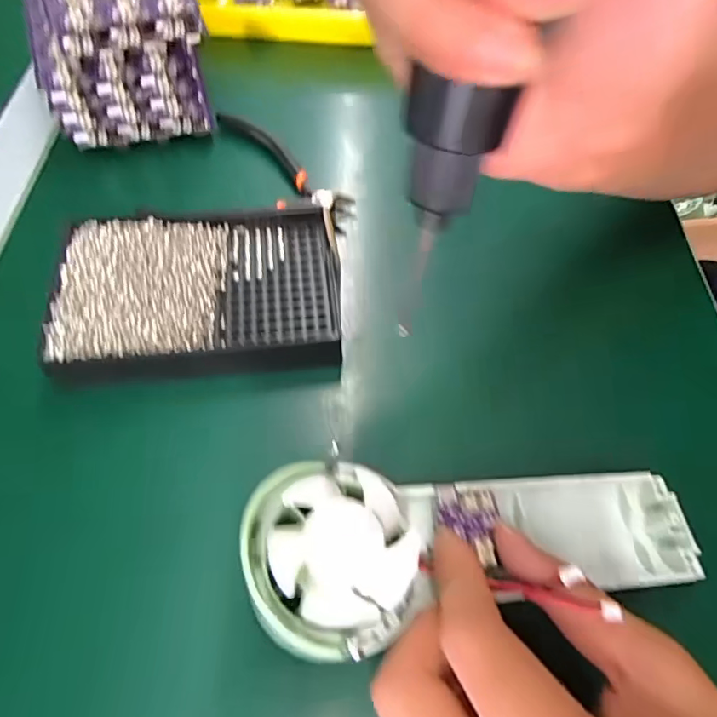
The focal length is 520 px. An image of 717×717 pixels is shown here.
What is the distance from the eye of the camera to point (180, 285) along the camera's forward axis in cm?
26.1

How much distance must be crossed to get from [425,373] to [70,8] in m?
0.28

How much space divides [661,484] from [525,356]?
0.11 metres

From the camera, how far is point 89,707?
41.4cm

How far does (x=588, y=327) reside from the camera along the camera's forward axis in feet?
1.01

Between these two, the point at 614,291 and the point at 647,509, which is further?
the point at 614,291

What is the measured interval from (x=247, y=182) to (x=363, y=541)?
25.8cm

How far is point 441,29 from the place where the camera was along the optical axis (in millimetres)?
112

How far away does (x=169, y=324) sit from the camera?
0.816 ft

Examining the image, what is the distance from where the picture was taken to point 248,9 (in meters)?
0.38

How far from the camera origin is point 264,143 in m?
0.34

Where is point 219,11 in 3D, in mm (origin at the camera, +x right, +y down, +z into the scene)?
(-102, -255, 384)

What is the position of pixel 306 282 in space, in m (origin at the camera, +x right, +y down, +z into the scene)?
(-0.027, -0.040, 0.272)

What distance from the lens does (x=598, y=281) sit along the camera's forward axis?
304 millimetres

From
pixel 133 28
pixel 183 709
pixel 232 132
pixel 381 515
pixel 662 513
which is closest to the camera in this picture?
pixel 381 515

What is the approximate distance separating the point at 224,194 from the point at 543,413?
0.25 metres

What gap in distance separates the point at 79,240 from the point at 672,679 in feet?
0.99

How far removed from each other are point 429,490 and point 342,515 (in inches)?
1.71

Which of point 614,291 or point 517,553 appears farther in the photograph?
point 614,291

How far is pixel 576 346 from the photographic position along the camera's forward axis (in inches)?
12.15

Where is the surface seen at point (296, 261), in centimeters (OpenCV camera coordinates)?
(-3.3, -5.1, 27.7)

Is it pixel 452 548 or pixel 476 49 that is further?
pixel 452 548

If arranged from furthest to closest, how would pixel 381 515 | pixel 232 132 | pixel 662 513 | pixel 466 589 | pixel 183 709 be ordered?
pixel 183 709 > pixel 232 132 > pixel 662 513 > pixel 381 515 > pixel 466 589
